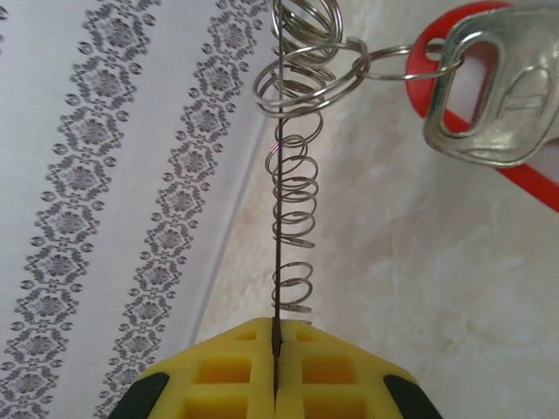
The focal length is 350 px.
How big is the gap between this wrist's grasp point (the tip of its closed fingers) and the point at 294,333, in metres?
0.013

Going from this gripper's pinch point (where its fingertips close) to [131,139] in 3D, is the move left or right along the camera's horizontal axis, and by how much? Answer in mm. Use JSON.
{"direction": "left", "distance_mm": 185}

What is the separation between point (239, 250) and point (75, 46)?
31.2 cm

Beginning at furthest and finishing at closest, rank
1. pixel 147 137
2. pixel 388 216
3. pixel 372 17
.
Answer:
pixel 147 137, pixel 372 17, pixel 388 216

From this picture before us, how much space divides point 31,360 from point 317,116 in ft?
1.638

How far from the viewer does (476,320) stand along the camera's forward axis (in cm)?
21.9

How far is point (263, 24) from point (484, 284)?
1.407 ft

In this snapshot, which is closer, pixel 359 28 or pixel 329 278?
pixel 329 278

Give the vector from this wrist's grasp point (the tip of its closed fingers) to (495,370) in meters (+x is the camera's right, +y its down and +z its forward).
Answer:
(0.133, 0.061, 0.111)

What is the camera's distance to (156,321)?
0.539 m

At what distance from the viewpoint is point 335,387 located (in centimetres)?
6.0

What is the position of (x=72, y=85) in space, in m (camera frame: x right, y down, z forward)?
(-0.233, -0.147, 0.394)

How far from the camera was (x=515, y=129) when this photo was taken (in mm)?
61

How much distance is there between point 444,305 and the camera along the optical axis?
0.777ft

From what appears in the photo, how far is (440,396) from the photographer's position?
227 mm

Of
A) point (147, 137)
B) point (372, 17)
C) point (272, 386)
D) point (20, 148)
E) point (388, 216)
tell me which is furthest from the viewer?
point (147, 137)

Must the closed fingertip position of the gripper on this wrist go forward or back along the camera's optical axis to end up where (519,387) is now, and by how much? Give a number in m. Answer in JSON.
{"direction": "forward", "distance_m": 0.100}

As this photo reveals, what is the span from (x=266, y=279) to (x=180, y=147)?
0.219 meters

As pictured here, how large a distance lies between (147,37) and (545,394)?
49.1cm

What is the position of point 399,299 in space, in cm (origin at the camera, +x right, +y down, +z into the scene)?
(9.8, 6.8, 26.5)

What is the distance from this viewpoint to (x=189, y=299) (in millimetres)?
554

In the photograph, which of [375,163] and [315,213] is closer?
[375,163]

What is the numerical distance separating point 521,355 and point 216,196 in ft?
1.355

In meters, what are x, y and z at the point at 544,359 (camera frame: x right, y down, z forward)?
(0.149, 0.081, 0.187)

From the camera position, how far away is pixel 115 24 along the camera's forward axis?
15.58 inches

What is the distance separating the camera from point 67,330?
1.563 feet

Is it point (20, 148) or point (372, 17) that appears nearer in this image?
point (372, 17)
